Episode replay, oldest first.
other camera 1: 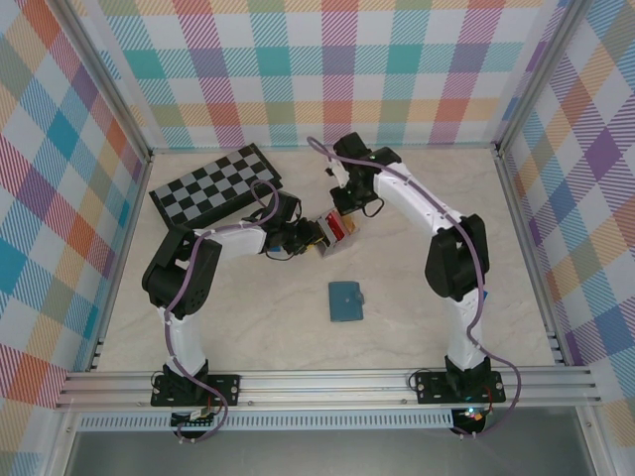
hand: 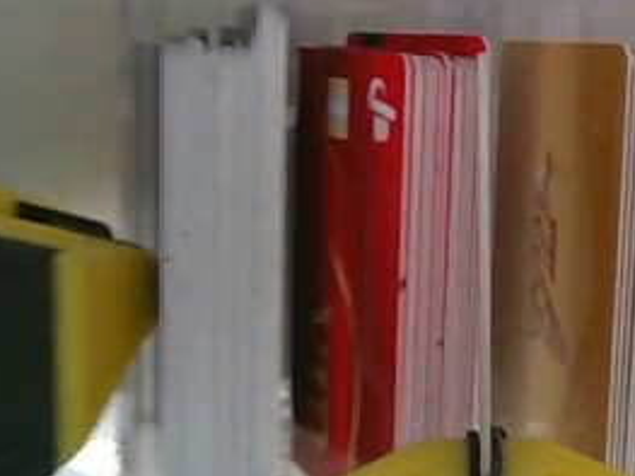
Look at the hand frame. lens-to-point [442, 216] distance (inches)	6
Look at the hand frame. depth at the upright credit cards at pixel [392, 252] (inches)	6
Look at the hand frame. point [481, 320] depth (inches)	6
